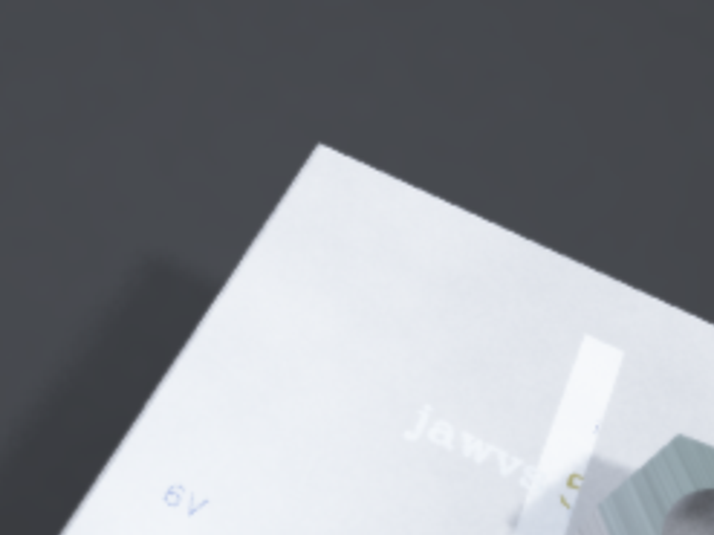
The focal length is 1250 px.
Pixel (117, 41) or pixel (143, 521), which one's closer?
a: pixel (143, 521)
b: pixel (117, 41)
a
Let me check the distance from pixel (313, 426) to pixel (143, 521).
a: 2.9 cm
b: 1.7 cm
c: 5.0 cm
a
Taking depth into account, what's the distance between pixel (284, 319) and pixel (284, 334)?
0.3 cm
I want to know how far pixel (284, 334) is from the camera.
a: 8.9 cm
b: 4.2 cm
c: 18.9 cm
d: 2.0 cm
c
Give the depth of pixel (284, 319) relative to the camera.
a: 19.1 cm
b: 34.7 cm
a
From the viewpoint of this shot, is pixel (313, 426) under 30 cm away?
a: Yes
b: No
a
